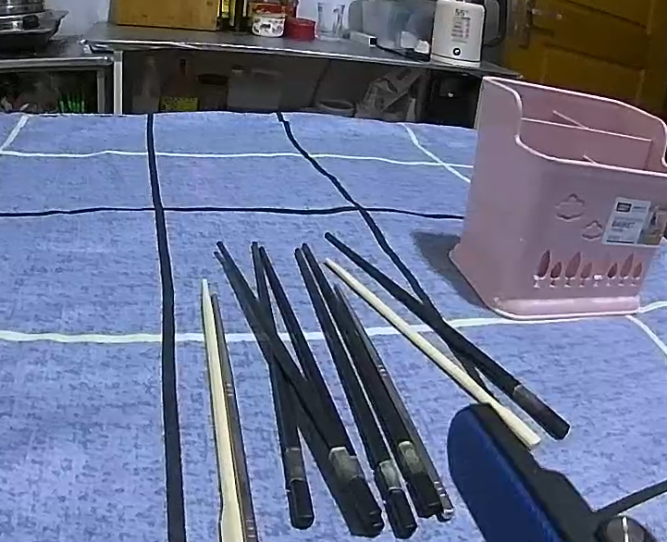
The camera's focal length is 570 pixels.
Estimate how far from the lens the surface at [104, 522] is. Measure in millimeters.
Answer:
189 millimeters.
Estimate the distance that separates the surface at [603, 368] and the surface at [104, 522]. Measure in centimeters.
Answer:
29.5 centimeters.
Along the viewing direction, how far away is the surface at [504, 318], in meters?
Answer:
0.368 meters.
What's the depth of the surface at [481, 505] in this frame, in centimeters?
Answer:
9.9 centimeters.
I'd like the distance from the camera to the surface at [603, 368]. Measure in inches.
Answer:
13.0 inches.
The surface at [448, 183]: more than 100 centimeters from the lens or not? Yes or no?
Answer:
No.
